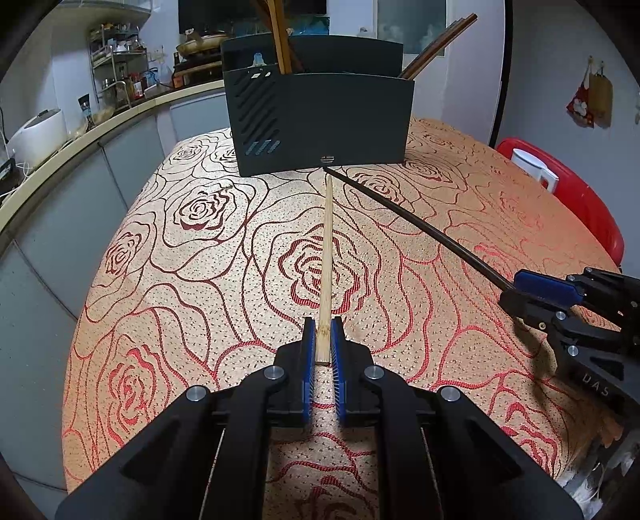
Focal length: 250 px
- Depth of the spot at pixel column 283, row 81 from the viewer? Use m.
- 0.192 m
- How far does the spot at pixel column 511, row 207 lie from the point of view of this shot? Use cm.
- 22.8 cm
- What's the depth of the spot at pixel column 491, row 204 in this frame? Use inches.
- 9.0 in
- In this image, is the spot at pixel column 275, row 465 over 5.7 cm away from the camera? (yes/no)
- yes
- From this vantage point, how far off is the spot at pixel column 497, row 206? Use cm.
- 22.8 cm
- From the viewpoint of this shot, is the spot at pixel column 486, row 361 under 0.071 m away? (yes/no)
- no
